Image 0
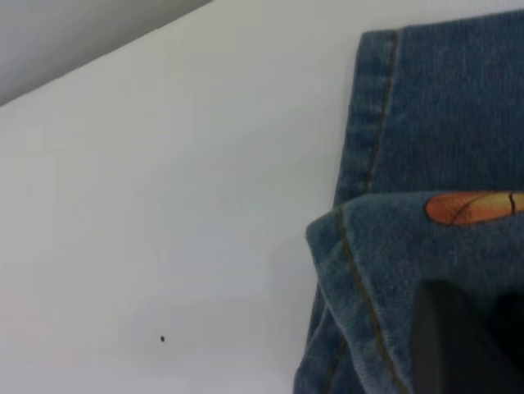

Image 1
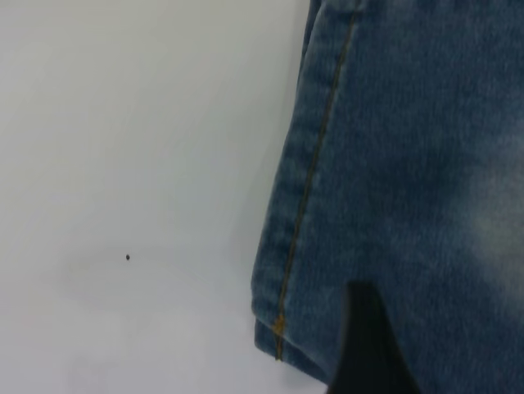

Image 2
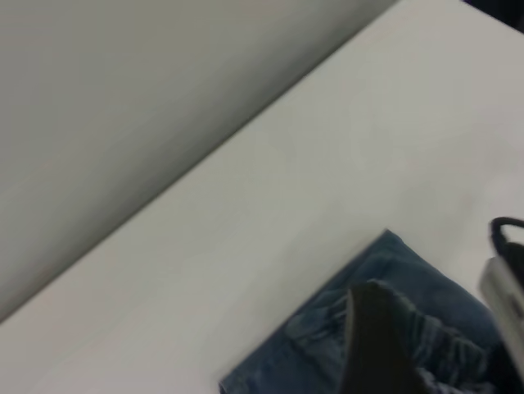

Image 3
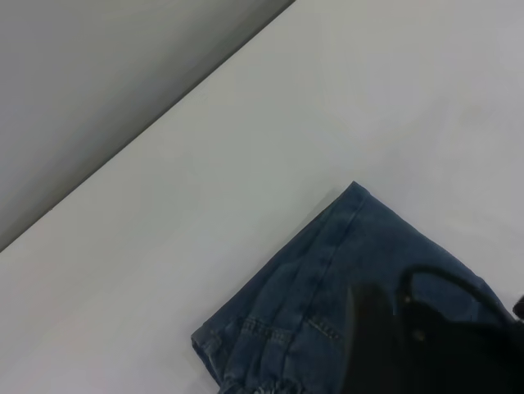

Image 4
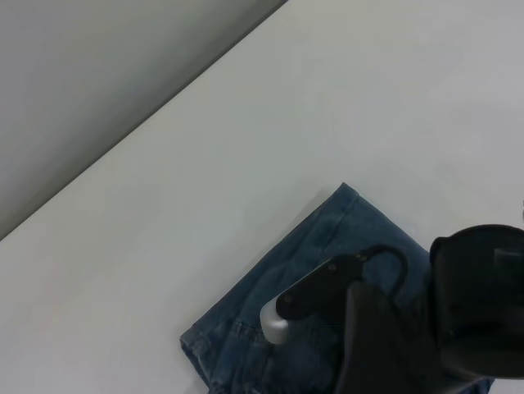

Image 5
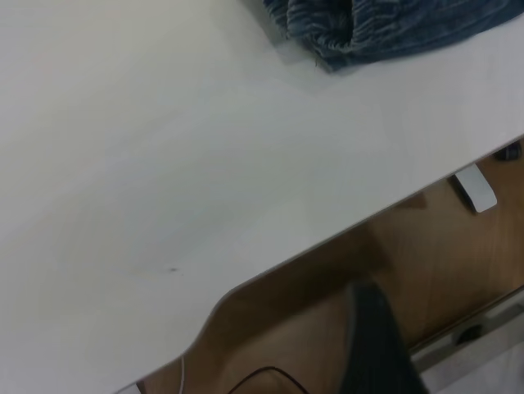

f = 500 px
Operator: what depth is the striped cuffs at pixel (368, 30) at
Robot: The photo places the striped cuffs at pixel (368, 30) at a depth of 442mm.
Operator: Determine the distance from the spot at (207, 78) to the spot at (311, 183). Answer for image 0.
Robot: As the crow flies, the spot at (207, 78) to the spot at (311, 183) is 77mm.
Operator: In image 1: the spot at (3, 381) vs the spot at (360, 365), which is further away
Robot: Between the spot at (3, 381) and the spot at (360, 365), the more distant from the lens is the spot at (3, 381).
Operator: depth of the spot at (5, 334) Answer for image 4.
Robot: In camera coordinates, the spot at (5, 334) has a depth of 456mm.
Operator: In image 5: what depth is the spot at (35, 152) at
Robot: The depth of the spot at (35, 152) is 424mm.
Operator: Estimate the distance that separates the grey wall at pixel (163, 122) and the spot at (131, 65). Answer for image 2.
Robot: The vector from the grey wall at pixel (163, 122) to the spot at (131, 65) has a length of 86mm.
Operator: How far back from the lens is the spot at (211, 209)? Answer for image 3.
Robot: The camera sees the spot at (211, 209) at a depth of 482mm.
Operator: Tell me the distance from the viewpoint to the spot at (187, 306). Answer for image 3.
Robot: The spot at (187, 306) lies at roughly 446mm from the camera.
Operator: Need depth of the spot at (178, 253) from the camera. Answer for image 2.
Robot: Judging by eye, the spot at (178, 253) is 536mm from the camera.
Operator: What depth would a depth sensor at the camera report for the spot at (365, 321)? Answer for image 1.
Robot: The spot at (365, 321) appears at a camera distance of 104mm.
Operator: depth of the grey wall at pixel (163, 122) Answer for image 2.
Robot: The distance between the camera and the grey wall at pixel (163, 122) comes out to 558mm.
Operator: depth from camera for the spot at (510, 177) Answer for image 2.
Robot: The depth of the spot at (510, 177) is 532mm.
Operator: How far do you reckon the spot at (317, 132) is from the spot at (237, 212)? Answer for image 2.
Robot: The spot at (237, 212) lies at a distance from the spot at (317, 132) of about 143mm.
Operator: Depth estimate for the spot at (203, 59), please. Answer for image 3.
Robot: The spot at (203, 59) is at a depth of 598mm.
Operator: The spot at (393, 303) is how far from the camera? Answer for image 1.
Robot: The z-distance from the camera to the spot at (393, 303) is 184mm.
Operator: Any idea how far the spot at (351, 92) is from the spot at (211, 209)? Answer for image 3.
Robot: Going straight from the spot at (351, 92) to the spot at (211, 209) covers 187mm.
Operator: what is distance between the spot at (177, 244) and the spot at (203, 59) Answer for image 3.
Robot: The actual distance between the spot at (177, 244) and the spot at (203, 59) is close to 245mm.
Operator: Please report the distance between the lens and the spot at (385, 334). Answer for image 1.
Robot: Measured from the camera, the spot at (385, 334) is 100mm away.
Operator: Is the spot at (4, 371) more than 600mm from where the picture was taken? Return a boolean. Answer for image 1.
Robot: False
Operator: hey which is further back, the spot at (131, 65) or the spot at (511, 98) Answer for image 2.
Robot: Of the pair the spot at (131, 65) and the spot at (511, 98), the one farther out is the spot at (511, 98).
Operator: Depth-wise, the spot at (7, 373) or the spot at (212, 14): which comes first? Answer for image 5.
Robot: Of the spot at (7, 373) and the spot at (212, 14), the one in front from the camera's view is the spot at (7, 373).
